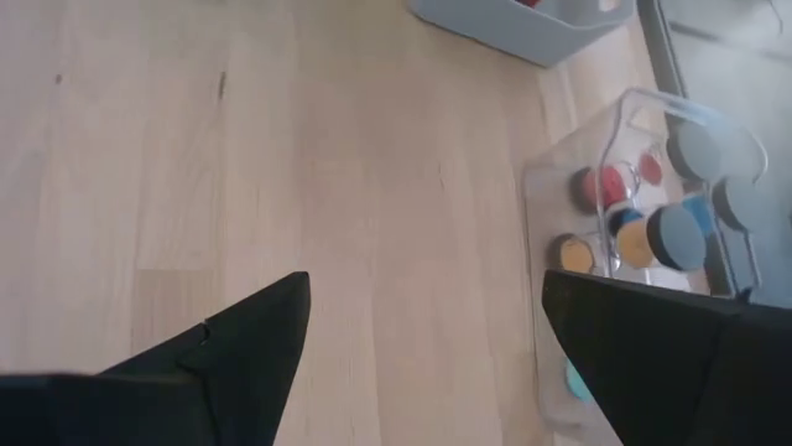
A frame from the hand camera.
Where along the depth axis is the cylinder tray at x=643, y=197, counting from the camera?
34.0 cm.
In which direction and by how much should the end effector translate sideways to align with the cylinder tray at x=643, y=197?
Right by 20.1 cm.
